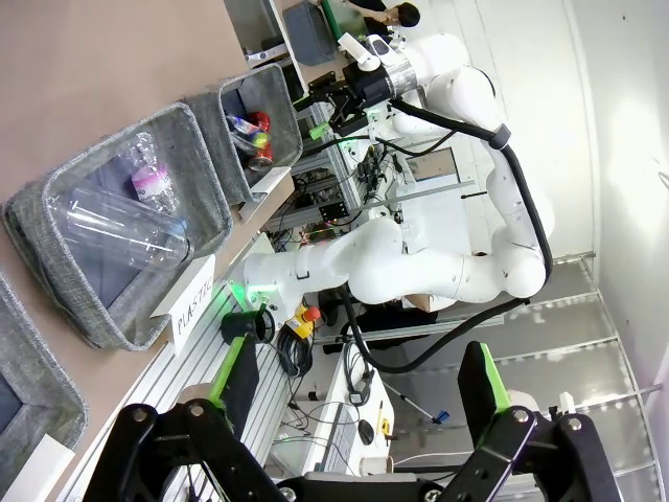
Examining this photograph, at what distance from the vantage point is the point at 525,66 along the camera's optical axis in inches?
114.31

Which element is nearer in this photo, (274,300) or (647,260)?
(274,300)

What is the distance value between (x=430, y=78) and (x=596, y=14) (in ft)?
10.778

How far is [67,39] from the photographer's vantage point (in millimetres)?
386

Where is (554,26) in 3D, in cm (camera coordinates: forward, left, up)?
(263.9, -204.9, 213.6)

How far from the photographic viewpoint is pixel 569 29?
8.578ft

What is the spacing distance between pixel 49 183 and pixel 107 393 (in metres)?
0.279

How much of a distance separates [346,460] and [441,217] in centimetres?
138.2

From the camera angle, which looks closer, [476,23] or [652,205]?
[652,205]

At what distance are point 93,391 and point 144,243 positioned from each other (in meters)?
0.226

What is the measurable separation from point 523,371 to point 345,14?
10.649ft

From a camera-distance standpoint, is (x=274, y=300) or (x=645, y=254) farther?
(x=645, y=254)

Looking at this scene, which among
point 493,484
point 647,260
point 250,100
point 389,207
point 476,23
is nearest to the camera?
point 493,484

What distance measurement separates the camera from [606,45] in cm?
233.4

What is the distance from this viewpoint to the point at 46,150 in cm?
36.8

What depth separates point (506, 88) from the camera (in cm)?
305.5

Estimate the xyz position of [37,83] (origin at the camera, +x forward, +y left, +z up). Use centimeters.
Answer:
(34.7, 38.8, 22.7)

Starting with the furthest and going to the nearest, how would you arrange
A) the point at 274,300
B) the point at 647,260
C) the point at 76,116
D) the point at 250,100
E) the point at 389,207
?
1. the point at 647,260
2. the point at 389,207
3. the point at 274,300
4. the point at 250,100
5. the point at 76,116

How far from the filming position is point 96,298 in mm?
334

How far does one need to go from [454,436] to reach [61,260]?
3.085 m

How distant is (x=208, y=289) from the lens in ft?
1.842

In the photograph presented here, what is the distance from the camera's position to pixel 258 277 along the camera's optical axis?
3.102ft

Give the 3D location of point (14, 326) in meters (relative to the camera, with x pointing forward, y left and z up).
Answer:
(0.267, 0.308, -0.068)
